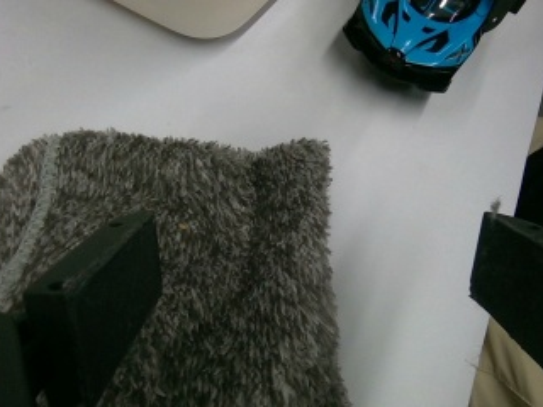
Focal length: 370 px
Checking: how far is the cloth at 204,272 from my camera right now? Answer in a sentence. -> I'd estimate 133 millimeters.
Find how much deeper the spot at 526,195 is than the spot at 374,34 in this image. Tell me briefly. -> About 102 millimeters further away.
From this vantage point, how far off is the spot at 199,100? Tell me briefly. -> Estimated at 203 millimeters.
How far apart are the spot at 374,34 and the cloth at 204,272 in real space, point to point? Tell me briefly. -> Approximately 156 millimeters.
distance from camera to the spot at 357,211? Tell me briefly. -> About 184 millimeters.
